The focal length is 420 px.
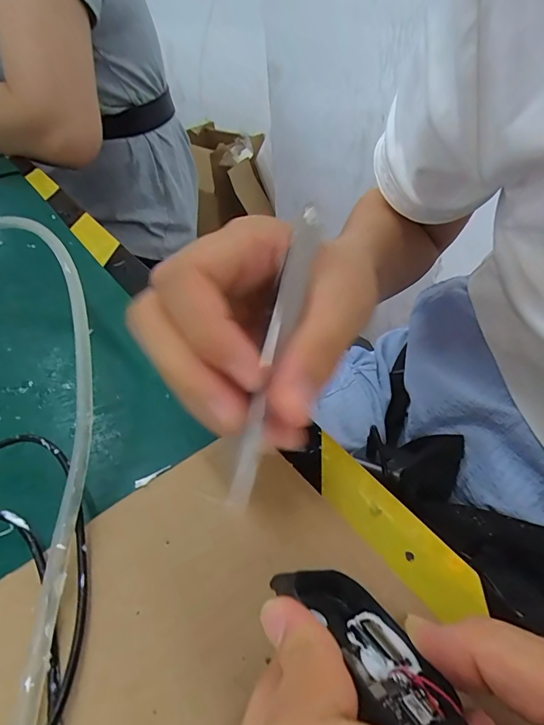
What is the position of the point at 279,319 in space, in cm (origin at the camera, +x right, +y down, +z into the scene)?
(0.3, -1.5, 14.2)

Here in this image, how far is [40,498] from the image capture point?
0.574 feet

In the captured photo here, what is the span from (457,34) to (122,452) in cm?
22.5

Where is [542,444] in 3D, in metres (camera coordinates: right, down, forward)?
(0.176, 0.053, 0.273)

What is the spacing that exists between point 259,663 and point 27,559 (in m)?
0.093

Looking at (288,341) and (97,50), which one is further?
(97,50)

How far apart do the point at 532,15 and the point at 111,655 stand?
0.261 m

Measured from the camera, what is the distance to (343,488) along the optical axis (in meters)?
0.168

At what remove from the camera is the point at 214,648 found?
0.132m

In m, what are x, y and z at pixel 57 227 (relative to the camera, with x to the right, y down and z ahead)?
(-0.184, -0.115, 0.358)

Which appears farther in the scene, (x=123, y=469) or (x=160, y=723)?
(x=123, y=469)

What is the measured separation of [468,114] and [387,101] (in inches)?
26.01

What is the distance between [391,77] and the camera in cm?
71.3

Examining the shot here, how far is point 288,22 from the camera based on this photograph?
36.05 inches

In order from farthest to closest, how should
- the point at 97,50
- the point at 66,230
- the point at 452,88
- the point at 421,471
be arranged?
the point at 97,50 → the point at 66,230 → the point at 421,471 → the point at 452,88

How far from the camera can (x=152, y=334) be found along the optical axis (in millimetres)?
138

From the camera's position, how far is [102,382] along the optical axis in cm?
22.0

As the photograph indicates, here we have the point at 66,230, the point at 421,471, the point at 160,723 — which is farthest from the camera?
the point at 66,230

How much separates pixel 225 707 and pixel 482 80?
0.240 m

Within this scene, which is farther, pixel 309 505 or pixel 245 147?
pixel 245 147

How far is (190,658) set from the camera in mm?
130

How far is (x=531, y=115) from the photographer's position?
0.162 m
